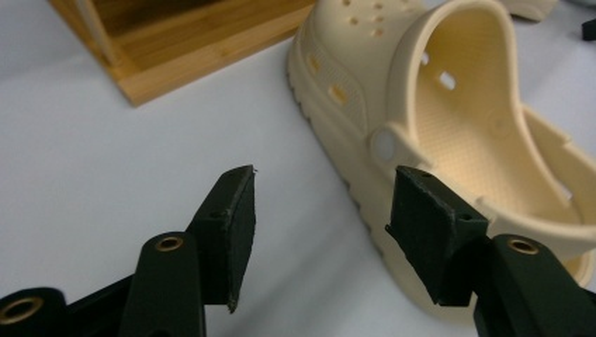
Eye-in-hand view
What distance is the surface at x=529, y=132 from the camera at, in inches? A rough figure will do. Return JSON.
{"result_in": 8}

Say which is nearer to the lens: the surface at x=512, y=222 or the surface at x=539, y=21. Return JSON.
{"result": "surface at x=512, y=222"}

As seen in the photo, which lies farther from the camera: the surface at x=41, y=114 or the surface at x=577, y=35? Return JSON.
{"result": "surface at x=577, y=35"}

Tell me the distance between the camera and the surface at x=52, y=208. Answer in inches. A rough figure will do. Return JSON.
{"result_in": 7}

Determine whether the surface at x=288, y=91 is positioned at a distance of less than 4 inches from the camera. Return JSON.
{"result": false}

